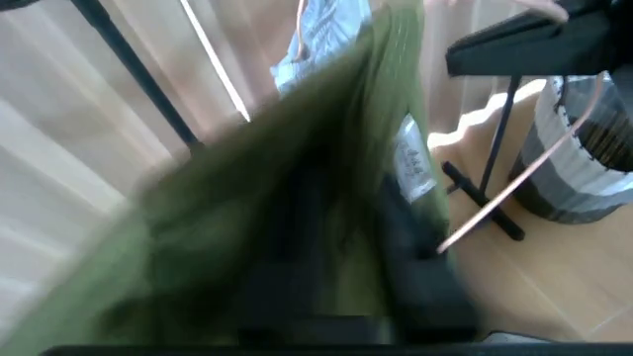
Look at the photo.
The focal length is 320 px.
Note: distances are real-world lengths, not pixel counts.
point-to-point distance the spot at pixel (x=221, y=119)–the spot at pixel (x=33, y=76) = 13.0 in
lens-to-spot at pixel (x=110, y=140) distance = 26.0 in
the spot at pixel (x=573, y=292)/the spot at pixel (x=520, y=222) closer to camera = the spot at pixel (x=573, y=292)
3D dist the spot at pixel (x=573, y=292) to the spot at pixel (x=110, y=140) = 50.7 in
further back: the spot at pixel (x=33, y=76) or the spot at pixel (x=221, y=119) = the spot at pixel (x=221, y=119)
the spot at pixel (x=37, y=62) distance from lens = 20.2 in
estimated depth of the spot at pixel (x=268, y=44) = 26.3 in
